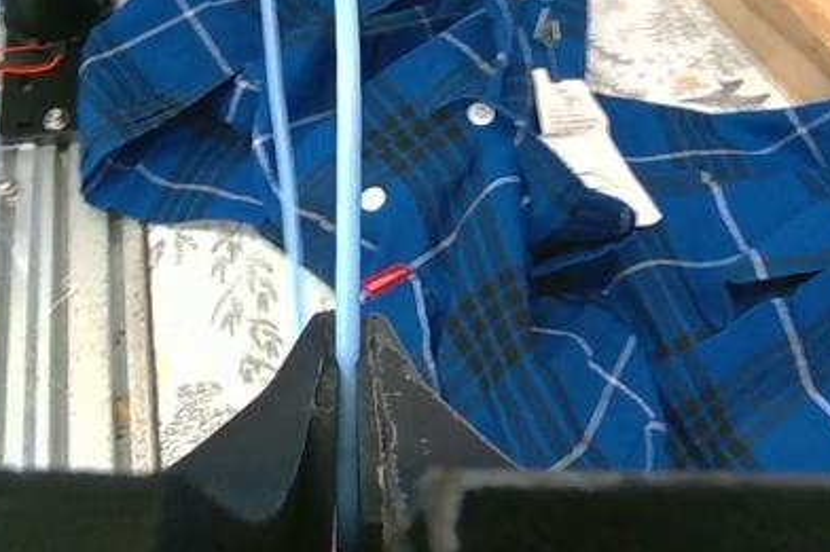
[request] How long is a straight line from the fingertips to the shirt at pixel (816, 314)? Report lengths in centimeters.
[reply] 31.5 centimetres
